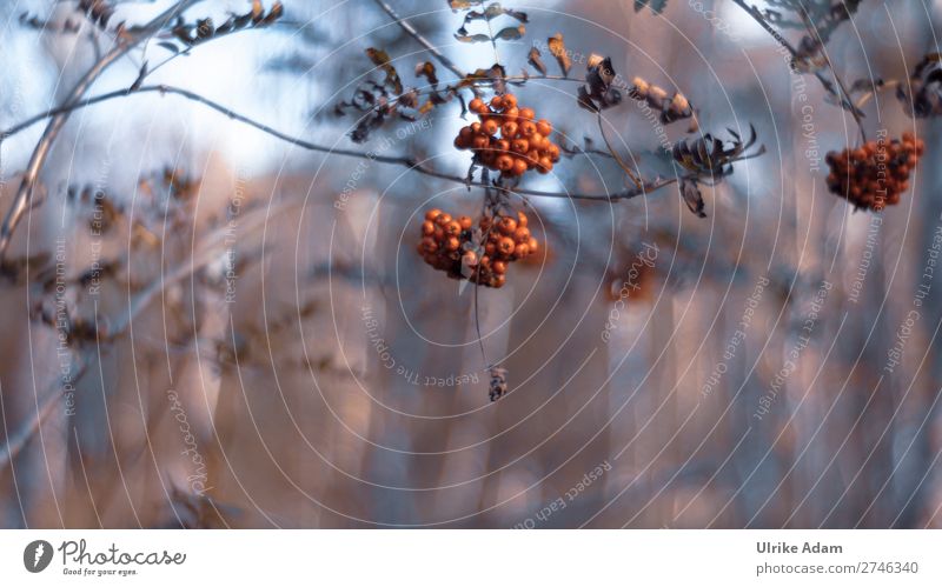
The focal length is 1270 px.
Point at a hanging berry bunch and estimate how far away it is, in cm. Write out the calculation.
Pixel: (476, 245)
Opposite edges: (418, 245), (538, 247)
Span in pixels = √((538 - 418)² + (247 - 245)²) = 120 px
True span ≈ 7.7 cm
Distance from the camera = focal length × true span / span in pixels = 1270 × 7.7 / 120 = 81.5 cm
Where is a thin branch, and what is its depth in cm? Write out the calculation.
Pixel: (618, 157)
Opposite edges: (598, 111), (639, 188)
Span in pixels = √((639 - 598)² + (188 - 111)²) = 87 px
True span ≈ 5.8 cm
Distance from the camera = focal length × true span / span in pixels = 1270 × 5.8 / 87 = 84.7 cm
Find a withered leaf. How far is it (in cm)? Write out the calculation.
Pixel: (712, 153)
Opposite edges: (674, 159), (763, 147)
Span in pixels = √((763 - 674)² + (159 - 147)²) = 90 px
True span ≈ 6.0 cm
Distance from the camera = focal length × true span / span in pixels = 1270 × 6.0 / 90 = 84.7 cm
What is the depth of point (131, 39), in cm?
82.3
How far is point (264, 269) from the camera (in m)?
0.82
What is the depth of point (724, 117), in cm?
84.5
